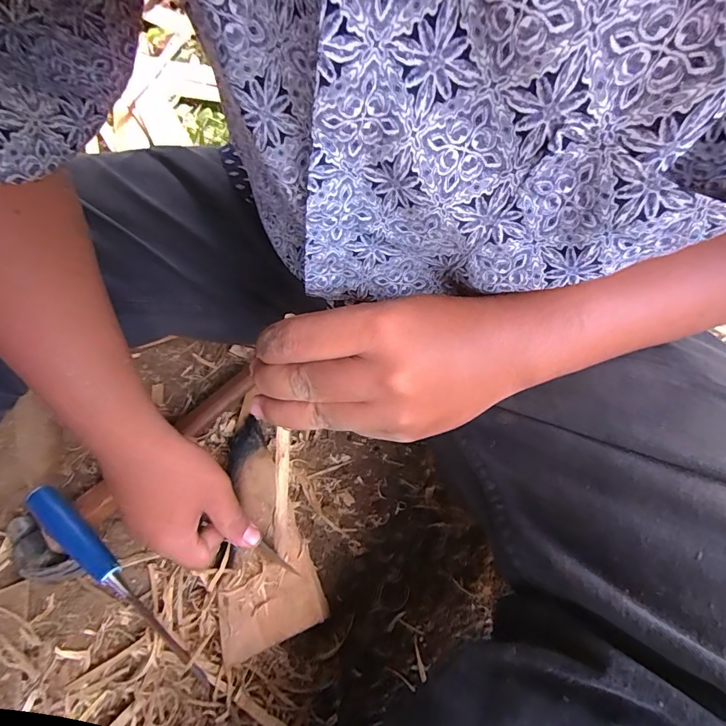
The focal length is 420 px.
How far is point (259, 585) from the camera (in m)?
0.38
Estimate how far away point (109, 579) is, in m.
0.35
